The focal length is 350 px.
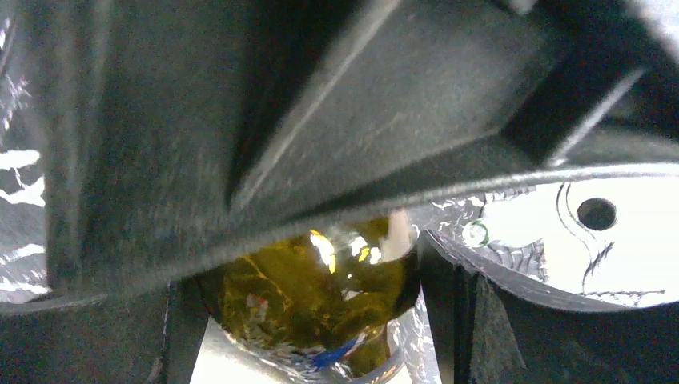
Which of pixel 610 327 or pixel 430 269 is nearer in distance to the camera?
pixel 610 327

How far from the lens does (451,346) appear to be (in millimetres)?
107

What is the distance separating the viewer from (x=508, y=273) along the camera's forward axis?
3.83 inches

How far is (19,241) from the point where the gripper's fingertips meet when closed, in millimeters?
152

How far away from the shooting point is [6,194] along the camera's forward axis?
0.17 meters

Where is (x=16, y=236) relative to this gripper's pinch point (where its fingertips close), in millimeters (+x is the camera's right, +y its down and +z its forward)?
(-152, 2, 20)

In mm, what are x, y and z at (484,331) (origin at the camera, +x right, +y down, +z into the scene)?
(35, 33, 85)

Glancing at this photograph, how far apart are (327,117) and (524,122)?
3.1cm

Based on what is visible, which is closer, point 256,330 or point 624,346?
point 624,346

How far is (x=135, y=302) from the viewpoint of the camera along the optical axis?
0.265 ft

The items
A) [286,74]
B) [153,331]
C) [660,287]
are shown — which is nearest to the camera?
[286,74]

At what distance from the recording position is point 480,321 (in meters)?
0.09

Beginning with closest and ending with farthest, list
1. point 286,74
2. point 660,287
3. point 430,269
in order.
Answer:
1. point 286,74
2. point 430,269
3. point 660,287

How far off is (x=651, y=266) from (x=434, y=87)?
0.62 metres

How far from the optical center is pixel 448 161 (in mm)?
53

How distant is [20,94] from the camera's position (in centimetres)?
18.3

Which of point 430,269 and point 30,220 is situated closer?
point 430,269

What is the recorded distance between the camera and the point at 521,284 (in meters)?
0.09

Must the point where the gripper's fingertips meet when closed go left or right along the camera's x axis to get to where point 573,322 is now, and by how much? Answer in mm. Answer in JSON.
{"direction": "right", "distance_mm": 45}

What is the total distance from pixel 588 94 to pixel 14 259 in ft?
0.76

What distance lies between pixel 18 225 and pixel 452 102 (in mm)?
215

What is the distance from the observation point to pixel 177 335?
0.338 ft

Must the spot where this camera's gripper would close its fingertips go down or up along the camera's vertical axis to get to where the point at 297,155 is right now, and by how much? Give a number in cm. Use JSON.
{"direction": "up", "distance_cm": 2.3}

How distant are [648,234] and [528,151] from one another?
1.820 ft

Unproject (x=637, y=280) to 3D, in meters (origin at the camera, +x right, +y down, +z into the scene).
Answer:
(0.434, 0.124, 0.501)

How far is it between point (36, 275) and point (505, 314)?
0.21m

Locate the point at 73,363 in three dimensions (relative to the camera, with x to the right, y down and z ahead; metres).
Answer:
(-0.048, 0.030, 0.062)
